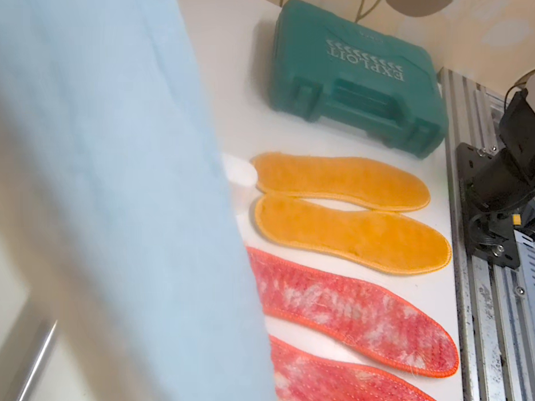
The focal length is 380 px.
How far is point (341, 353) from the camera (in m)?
0.345
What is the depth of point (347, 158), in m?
0.477
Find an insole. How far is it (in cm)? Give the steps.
Location: (344, 307)
Edge pixels: (339, 340), (364, 281)
Apparent size = √((364 − 339)² + (340 − 281)²) = 64 px
Physical size ≈ 6.2 cm
Depth = focal length × physical size / apparent size = 380 × 6.2 / 64 = 36.8 cm
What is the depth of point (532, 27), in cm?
64.0
